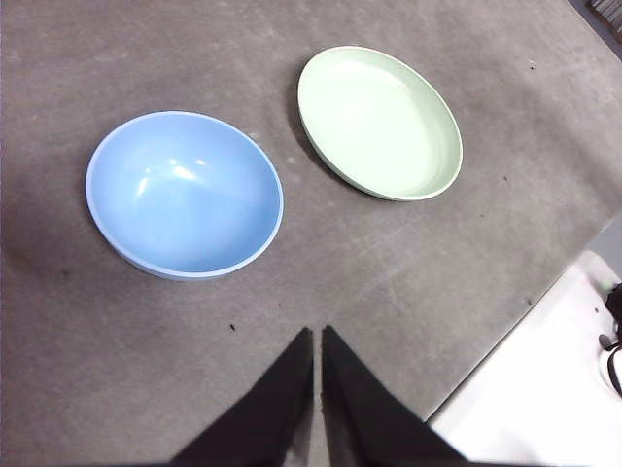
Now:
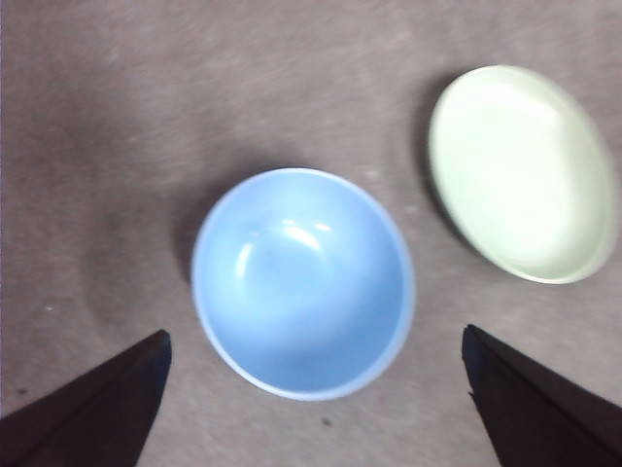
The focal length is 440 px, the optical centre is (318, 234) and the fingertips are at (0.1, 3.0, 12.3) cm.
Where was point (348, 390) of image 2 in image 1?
[226, 271]
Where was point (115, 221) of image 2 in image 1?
[22, 180]
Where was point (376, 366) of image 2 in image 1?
[251, 258]
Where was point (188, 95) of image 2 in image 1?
[81, 83]
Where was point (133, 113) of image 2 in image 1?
[33, 98]
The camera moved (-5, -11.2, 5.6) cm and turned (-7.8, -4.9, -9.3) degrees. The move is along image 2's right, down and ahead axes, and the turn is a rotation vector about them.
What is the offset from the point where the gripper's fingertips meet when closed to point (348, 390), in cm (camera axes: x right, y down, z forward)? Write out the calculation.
Match in image 1: (226, 271)
Lens distortion: small
Corrected for the turn = (226, 271) rotated by (7.8, 4.9, 9.3) degrees = (265, 199)
Disparity in y = 199 - 390 = -191 px
Pixels from centre = 199 - 234 = -35 px
Depth = (focal length * move down - pixels from centre * move ahead) / disparity = (440 * (-11.2) - (-35) * 5.6) / (-191) = (-4928 - (-196)) / (-191) = -4732 / (-191) = 24.8 cm
Right of the camera = (x - centre x) * depth / focal length = (348 - 318) * 24.8 / 440 = 1.7 cm
Down from the camera = (y - centre y) * depth / focal length = (390 - 234) * 24.8 / 440 = 8.8 cm
From the fingertips = (right, down, depth) - fingertips = (1.7, 8.8, 24.8) - (0.1, 3.0, 12.3) = (1.6, 5.8, 12.5) cm
If I closed now, would that point be between the fingertips? no
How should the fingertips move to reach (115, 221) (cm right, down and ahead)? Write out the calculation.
Match in image 1: (22, 180)
Lens distortion: small
Corrected for the turn = (22, 180) rotated by (7.8, 4.9, 9.3) degrees = (82, 79)
Disparity in y = 79 - 221 = -142 px
Pixels from centre = 79 - 234 = -155 px
Depth = (focal length * move down - pixels from centre * move ahead) / disparity = (440 * (-11.2) - (-155) * 5.6) / (-142) = (-4928 - (-868)) / (-142) = -4060 / (-142) = 28.6 cm
Right of the camera = (x - centre x) * depth / focal length = (115 - 318) * 28.6 / 440 = -13.2 cm
Down from the camera = (y - centre y) * depth / focal length = (221 - 234) * 28.6 / 440 = -0.8 cm
From the fingertips = (right, down, depth) - fingertips = (-13.2, -0.8, 28.6) - (0.1, 3.0, 12.3) = (-13.3, -3.8, 16.3) cm
If I closed now, would that point be between the fingertips? no
